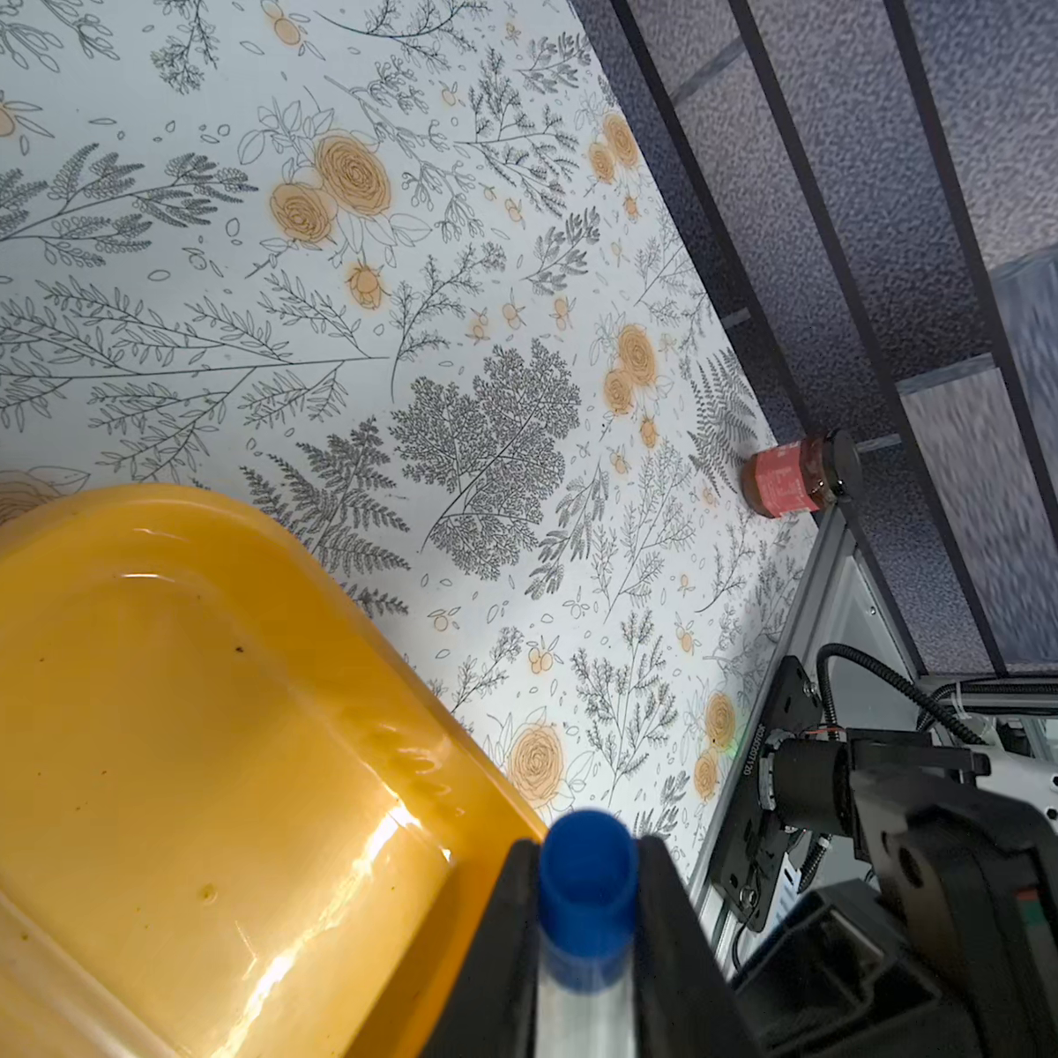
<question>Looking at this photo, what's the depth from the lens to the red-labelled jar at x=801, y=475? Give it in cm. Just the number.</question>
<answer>47</answer>
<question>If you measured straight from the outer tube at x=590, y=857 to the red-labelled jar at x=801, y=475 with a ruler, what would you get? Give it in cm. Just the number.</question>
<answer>44</answer>
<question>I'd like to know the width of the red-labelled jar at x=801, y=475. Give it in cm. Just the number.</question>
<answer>5</answer>
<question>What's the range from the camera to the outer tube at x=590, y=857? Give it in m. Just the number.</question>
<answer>0.08</answer>
